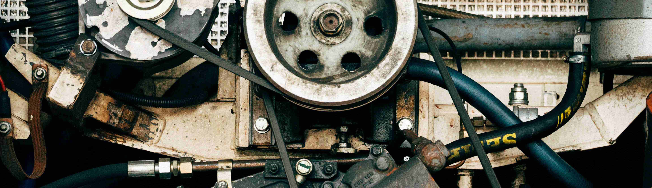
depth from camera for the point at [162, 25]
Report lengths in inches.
35in.
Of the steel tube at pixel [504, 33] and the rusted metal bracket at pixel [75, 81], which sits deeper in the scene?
Farther: the steel tube
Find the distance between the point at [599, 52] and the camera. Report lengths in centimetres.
It's about 96cm away.
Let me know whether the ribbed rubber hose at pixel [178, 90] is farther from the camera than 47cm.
Yes
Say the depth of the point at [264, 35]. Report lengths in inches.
That's 34in.
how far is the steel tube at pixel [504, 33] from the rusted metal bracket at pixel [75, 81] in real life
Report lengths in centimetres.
Best guess: 60cm.
